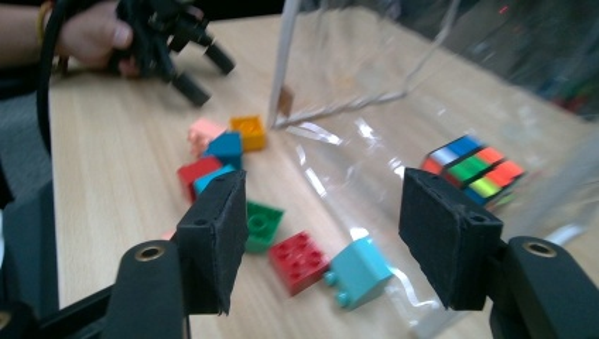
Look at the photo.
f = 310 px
- What's the depth to point (69, 228), in millimeters? Reply in plain English.
- Roughly 234 millimeters.
- Which sits closer to the camera, point (327, 112) or point (332, 218), in this frame? Reply in plain English.
- Pretty sure it's point (332, 218).
- I wonder if point (256, 226) is further away from the camera than point (134, 86). Return a boolean.
- False
- Estimate the real-world distance between point (300, 253) and point (276, 274). Answer in millimeters. Reply in plain English.
- Looks like 25 millimeters.
- How far is point (300, 253) from me, looking through this camera, in millimeters? Reply in plain English.
- I'd estimate 214 millimeters.
- How far does the camera sit from point (276, 274), in millimeters? Reply in plain English.
- 221 millimeters from the camera.
